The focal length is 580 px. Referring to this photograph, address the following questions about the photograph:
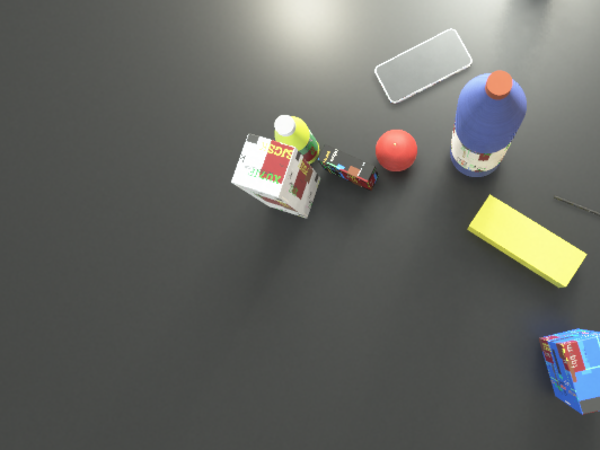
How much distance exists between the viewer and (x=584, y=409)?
28.77 inches

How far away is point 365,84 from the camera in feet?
3.348

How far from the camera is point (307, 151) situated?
960 mm

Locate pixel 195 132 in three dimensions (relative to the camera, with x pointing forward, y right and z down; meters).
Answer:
(1.075, -0.187, -0.167)

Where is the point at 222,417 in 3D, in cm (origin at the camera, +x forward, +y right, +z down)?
(99.4, -12.8, 32.3)

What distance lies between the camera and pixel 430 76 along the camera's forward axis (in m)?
0.990

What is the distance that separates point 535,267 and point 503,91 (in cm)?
33.6

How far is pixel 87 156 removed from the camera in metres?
1.113

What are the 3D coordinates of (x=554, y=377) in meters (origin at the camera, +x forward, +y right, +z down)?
(0.855, 0.385, 0.231)

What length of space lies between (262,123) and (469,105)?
0.434 metres

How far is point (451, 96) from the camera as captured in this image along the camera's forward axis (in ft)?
3.233

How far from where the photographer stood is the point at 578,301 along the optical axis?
898 mm

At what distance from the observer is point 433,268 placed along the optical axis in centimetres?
95.3

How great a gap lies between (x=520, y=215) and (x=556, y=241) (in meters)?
0.067

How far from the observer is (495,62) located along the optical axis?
38.47 inches
